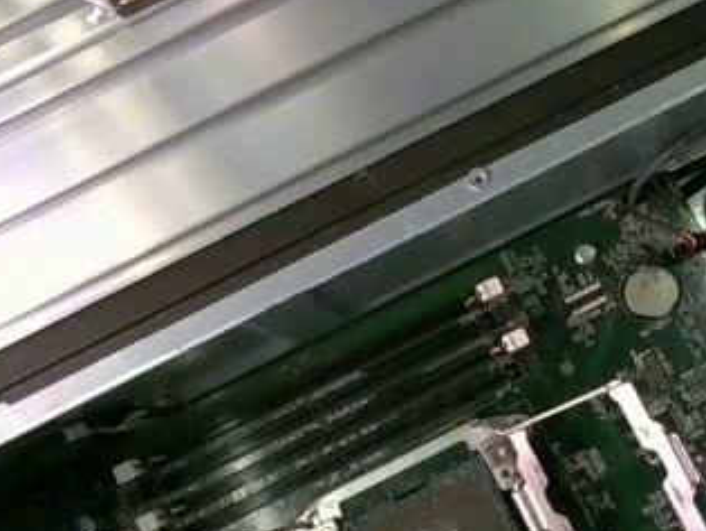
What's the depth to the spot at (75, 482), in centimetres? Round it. 35 centimetres.
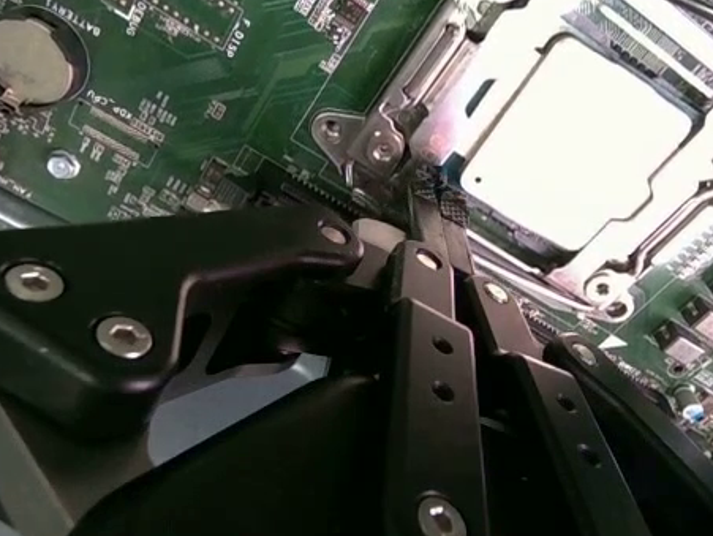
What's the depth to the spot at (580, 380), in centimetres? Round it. 11 centimetres.
